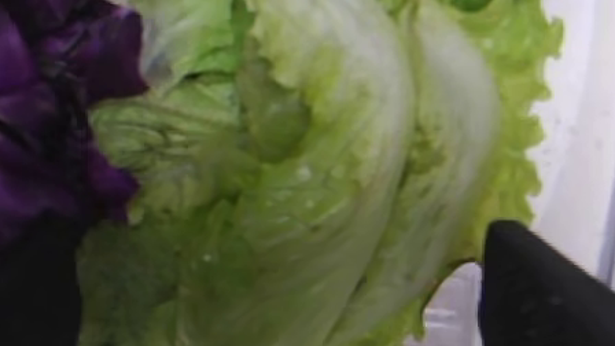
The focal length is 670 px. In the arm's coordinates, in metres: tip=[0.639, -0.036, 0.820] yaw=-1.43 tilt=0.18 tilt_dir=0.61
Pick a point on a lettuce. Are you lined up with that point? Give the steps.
Lettuce: at (291, 176)
Spot straight below the gripper: (282, 257)
Error right in the image ≈ 0.001 m
Error up in the image ≈ 0.015 m
Image right, in the arm's axes = (cos(yaw), sin(yaw)) = (cos(-1.43), sin(-1.43)) = (0.140, -0.990)
Image up, in the arm's axes = (-sin(yaw), cos(yaw)) = (0.990, 0.140)
Move = error right * image right + error up * image up = 0.001 * (0.140, -0.990) + 0.015 * (0.990, 0.140) = (0.015, 0.001) m
New position = tip + move = (0.639, -0.036) + (0.015, 0.001) = (0.654, -0.035) m
Length of the move = sqrt(0.015^2 + 0.001^2) = 0.015 m
Lined up (within 0.02 m)? 0.015 < 0.02, so yes
